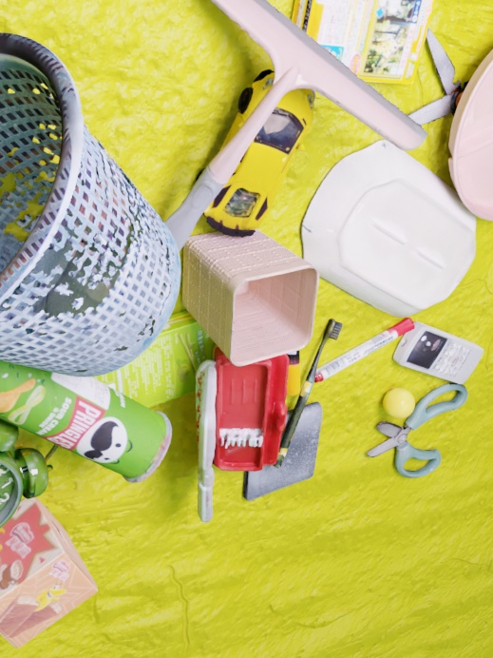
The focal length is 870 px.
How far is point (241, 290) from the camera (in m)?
0.773
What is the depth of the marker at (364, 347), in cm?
103.2
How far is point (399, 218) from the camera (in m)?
0.943
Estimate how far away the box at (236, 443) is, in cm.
89.4
